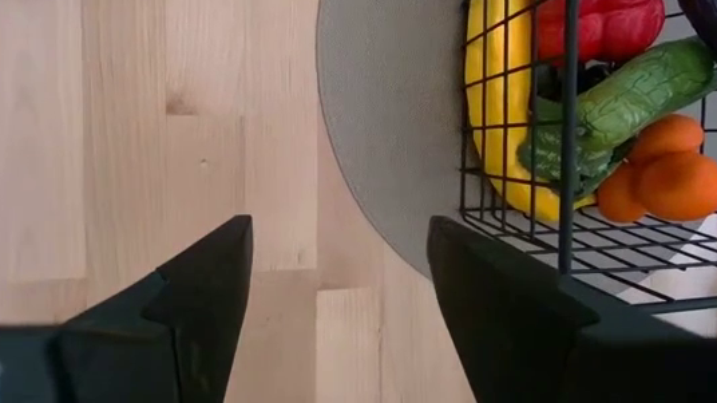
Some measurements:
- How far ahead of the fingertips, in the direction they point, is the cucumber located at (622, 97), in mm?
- Around 117 mm.
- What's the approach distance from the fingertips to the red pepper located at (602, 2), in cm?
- Around 15.3 cm.
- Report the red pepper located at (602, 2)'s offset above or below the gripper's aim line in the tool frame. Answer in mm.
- Up 55 mm.
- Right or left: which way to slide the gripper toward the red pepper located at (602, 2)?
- Right.
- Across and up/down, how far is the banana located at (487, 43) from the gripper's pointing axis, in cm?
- Right 10.8 cm and up 3.0 cm.
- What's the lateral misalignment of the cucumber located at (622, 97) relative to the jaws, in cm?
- Right 15.0 cm.
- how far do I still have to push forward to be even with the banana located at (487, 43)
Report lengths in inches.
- Around 7.4 in.
